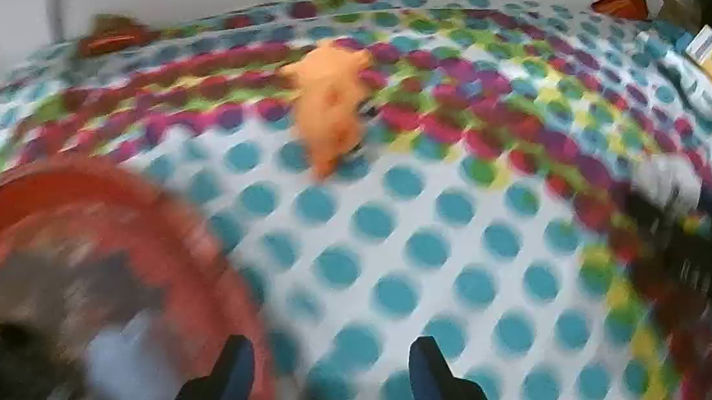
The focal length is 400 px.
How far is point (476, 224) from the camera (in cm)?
22.5
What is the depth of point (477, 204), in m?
0.230
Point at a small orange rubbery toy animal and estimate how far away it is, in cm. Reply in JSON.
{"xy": [331, 93], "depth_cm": 20.3}
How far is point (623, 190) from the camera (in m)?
0.231
